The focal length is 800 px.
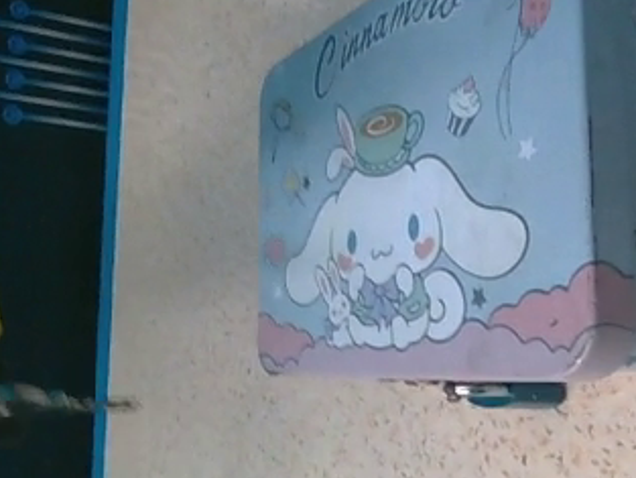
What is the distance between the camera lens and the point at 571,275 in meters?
0.189

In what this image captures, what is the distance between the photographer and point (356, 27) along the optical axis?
282 millimetres

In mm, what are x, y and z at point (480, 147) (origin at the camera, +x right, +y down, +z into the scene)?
(45, -25, 221)

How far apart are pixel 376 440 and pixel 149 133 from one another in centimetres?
42.4

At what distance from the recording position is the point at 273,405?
0.470m

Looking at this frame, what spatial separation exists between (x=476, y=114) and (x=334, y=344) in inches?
3.84

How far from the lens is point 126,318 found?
73.0 cm

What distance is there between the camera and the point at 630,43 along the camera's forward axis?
0.664 feet

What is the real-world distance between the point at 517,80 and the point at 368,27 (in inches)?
3.11

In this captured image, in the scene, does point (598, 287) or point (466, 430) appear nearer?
point (598, 287)

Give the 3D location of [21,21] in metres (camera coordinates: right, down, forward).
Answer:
(-0.305, -0.223, 0.830)

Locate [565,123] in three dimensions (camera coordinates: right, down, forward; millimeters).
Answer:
(61, -28, 195)

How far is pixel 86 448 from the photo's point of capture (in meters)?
0.823

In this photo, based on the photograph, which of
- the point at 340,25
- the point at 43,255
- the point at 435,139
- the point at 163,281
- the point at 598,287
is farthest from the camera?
the point at 43,255

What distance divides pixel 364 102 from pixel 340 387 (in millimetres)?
183

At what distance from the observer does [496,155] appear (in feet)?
0.705

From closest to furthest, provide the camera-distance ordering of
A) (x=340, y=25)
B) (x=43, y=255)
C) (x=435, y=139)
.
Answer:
1. (x=435, y=139)
2. (x=340, y=25)
3. (x=43, y=255)

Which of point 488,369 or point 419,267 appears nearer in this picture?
point 488,369

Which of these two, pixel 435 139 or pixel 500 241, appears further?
pixel 435 139

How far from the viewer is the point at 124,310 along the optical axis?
0.738m

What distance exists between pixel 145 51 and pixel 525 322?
2.011ft

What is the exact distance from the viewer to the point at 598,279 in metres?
0.185

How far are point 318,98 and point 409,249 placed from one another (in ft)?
0.275
